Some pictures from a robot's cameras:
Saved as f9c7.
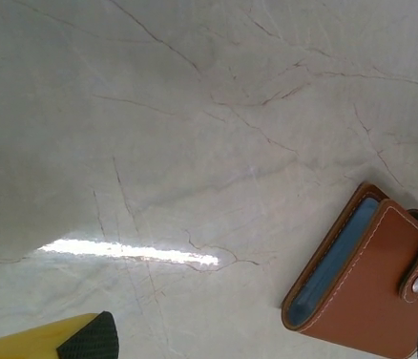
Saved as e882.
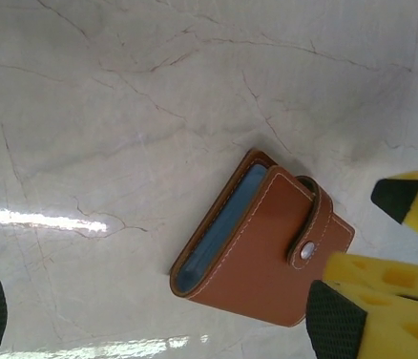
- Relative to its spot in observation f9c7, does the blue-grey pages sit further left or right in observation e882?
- left
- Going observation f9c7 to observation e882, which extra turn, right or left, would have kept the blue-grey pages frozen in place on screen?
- left
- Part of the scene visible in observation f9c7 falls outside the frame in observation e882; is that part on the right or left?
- left
